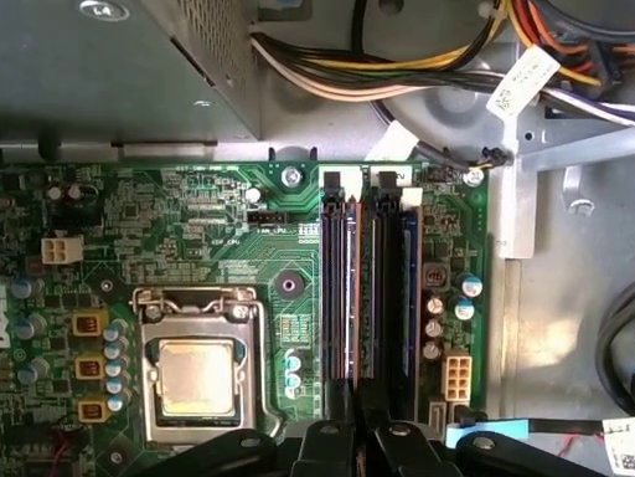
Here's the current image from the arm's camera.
Operator: The surface at x=91, y=280 or the surface at x=357, y=455: which one is farther away from the camera? Use a full sentence.
Robot: Of the surface at x=91, y=280 and the surface at x=357, y=455, the more remote from the camera is the surface at x=91, y=280.
Operator: i need the depth for the surface at x=181, y=263
Round it. Use a full sentence.
Robot: The z-distance from the camera to the surface at x=181, y=263 is 8 inches.
Operator: How far away does the surface at x=57, y=50 sit from the point where this was shot? Round it. Use a full sentence.
Robot: The distance between the camera and the surface at x=57, y=50 comes out to 3 inches.
Operator: I want to know how far the surface at x=57, y=50 is from the surface at x=391, y=169. Round it. Use a full sentence.
Robot: The real-world distance between the surface at x=57, y=50 and the surface at x=391, y=169 is approximately 5 inches.
Operator: What's the depth to the surface at x=350, y=19? Round it. Use a full sentence.
Robot: The estimated depth of the surface at x=350, y=19 from the camera is 8 inches.
Operator: I want to know how far the surface at x=578, y=286 is from the camera. Round it. Use a full sentence.
Robot: Measured from the camera, the surface at x=578, y=286 is 9 inches away.
Operator: From the viewpoint of this shot, is the surface at x=391, y=169 under 12 inches away? True or false?
Robot: true
